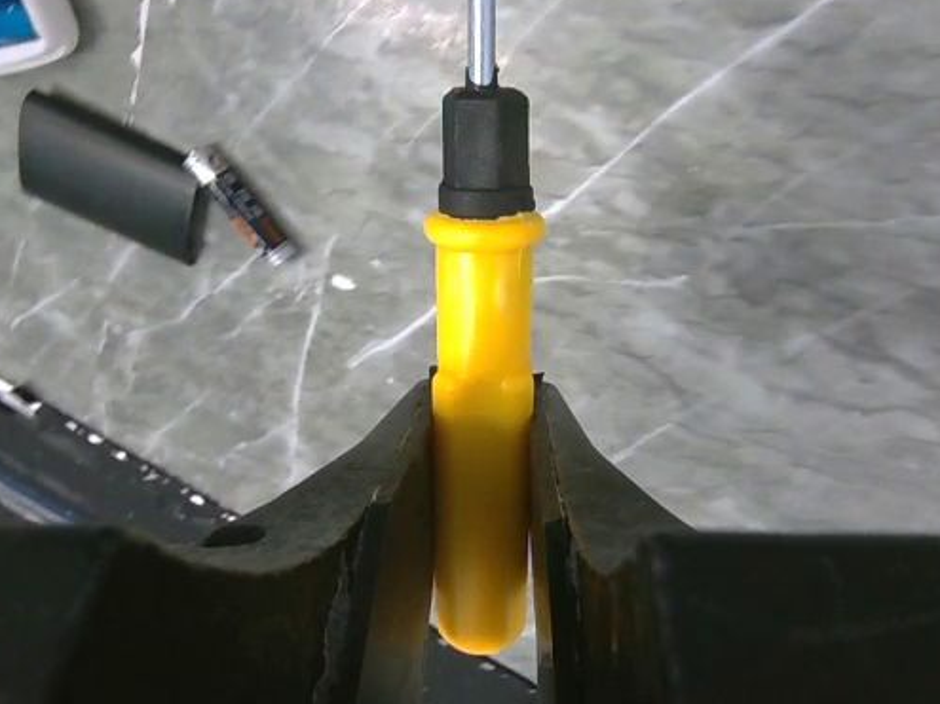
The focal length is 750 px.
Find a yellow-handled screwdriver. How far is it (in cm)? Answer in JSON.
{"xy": [485, 232], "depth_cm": 10.9}
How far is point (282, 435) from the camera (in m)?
0.28
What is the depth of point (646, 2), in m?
0.18
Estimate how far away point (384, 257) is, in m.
0.23
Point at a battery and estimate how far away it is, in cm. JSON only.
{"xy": [209, 167], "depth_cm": 23.0}
